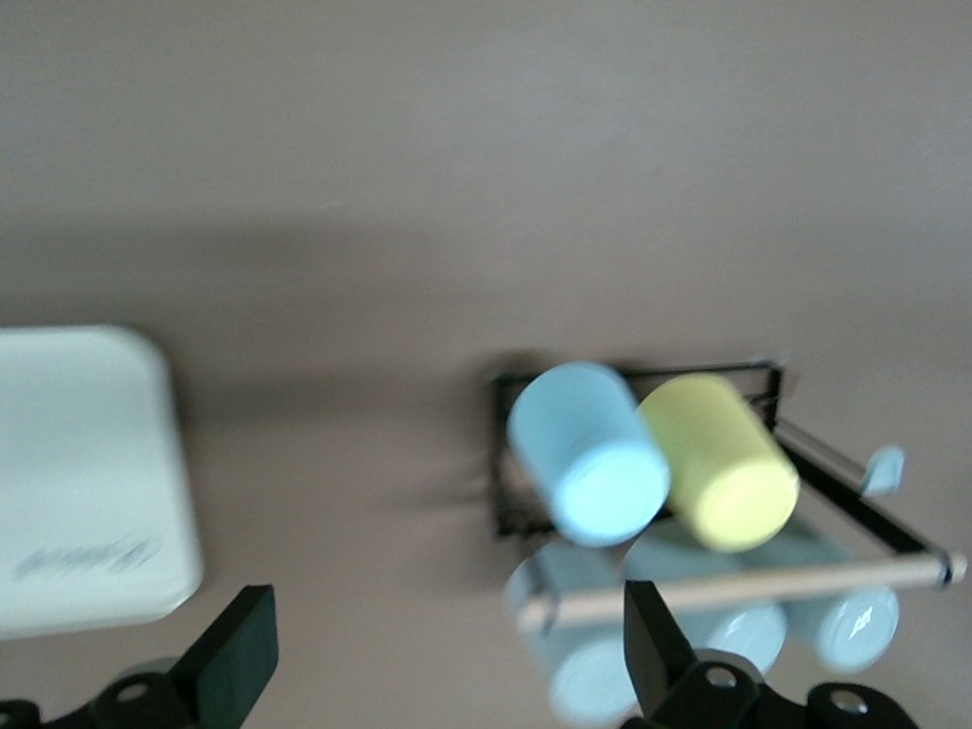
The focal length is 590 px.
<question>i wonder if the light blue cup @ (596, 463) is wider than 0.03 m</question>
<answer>yes</answer>
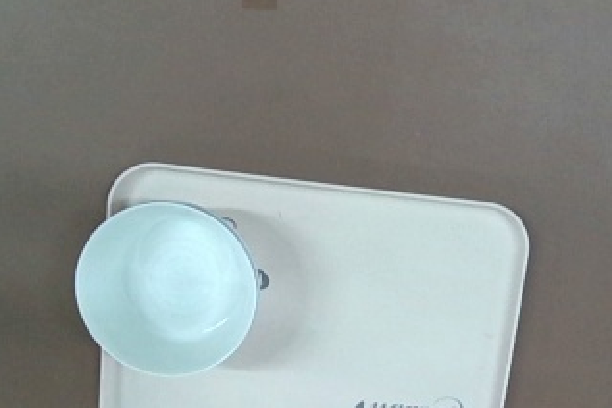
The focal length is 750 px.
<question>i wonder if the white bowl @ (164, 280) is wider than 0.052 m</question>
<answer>yes</answer>
